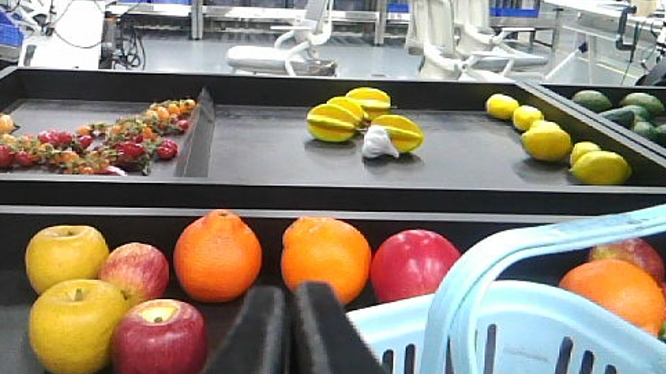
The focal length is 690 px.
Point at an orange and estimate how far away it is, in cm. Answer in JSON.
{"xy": [216, 256], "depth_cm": 68.0}
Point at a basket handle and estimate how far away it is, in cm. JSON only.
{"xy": [453, 312], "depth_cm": 27.3}
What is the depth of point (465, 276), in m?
0.274
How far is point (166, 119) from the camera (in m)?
1.295
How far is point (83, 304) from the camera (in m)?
0.571
